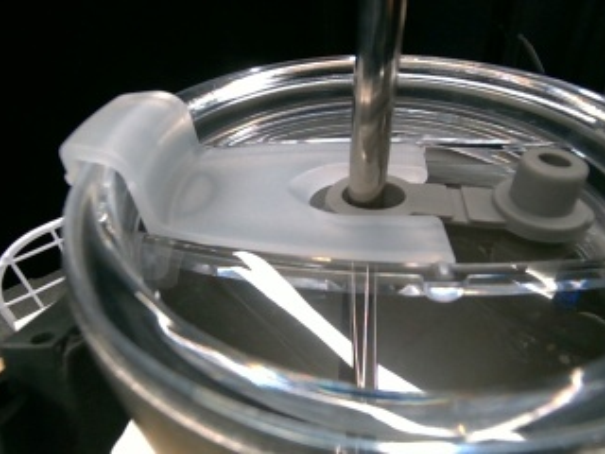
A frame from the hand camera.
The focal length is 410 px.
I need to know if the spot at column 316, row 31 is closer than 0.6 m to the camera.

no

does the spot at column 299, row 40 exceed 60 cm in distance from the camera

yes

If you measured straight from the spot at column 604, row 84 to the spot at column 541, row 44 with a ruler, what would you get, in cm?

38 cm

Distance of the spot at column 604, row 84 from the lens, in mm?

1582 mm

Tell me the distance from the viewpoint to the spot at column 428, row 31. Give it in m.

1.31 m

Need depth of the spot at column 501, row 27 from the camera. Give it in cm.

132 cm

